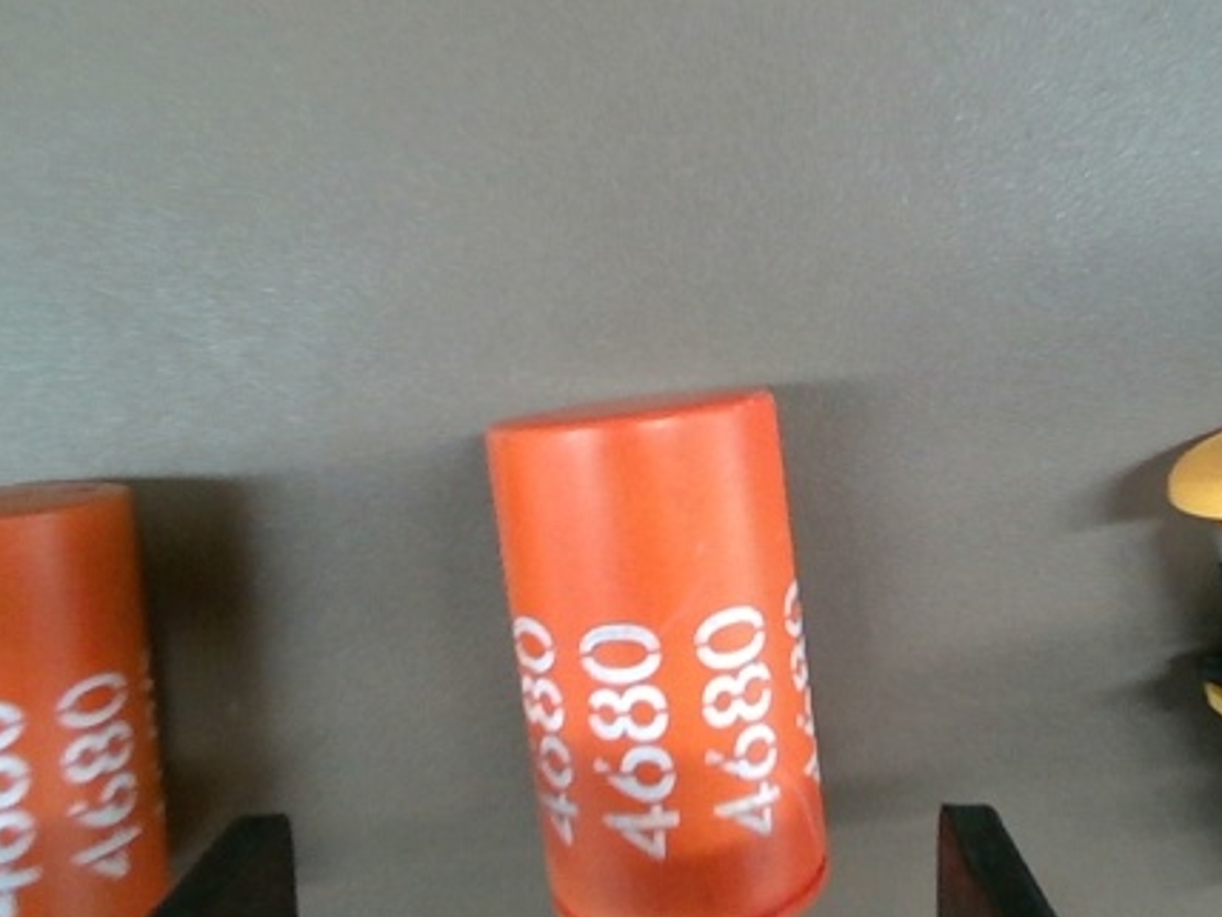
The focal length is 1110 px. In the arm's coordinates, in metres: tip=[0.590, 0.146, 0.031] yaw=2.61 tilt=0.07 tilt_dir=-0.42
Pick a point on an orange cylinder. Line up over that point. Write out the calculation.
Orange cylinder: at (640, 507)
Where the gripper would land: (621, 836)
Error right in the image ≈ 0.004 m
Error up in the image ≈ 0.050 m
Image right, in the arm's axes = (cos(yaw), sin(yaw)) = (cos(2.61), sin(2.61)) = (-0.862, 0.507)
Image up, in the arm's axes = (-sin(yaw), cos(yaw)) = (-0.507, -0.862)
Move = error right * image right + error up * image up = 0.004 * (-0.862, 0.507) + 0.050 * (-0.507, -0.862) = (-0.029, -0.041) m
Target = tip + move = (0.590, 0.146) + (-0.029, -0.041) = (0.561, 0.105) m
Distance to move = sqrt((-0.029)^2 + (-0.041)^2) = 0.050 m
Already lined up (within 0.02 m)? 0.050 >= 0.02, so no
